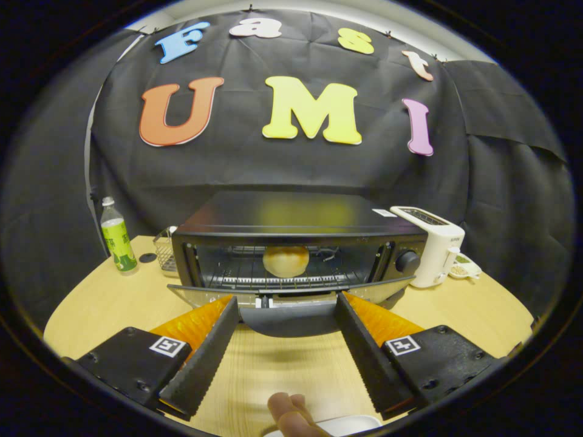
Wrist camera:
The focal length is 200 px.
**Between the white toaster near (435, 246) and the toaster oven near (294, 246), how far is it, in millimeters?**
That's roughly 307 mm.

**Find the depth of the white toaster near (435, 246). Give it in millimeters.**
I'd say 310 mm.

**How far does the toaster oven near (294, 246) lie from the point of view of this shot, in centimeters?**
Around 21.2 cm.

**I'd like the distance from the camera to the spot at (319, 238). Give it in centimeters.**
That's 20.5 cm.

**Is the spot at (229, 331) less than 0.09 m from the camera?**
No.

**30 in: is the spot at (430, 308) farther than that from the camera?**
No.

